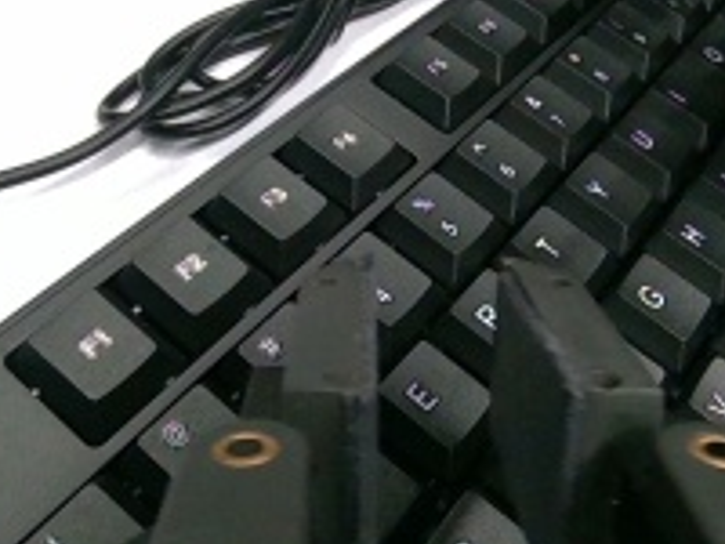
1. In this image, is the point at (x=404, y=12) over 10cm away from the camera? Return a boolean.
true
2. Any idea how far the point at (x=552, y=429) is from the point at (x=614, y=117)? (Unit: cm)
around 10.9cm
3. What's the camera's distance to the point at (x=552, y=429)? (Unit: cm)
around 7.5cm
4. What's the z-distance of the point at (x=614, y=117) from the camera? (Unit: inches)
around 6.5in
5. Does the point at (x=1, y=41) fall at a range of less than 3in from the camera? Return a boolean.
false
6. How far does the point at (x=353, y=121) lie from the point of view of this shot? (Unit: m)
around 0.145m
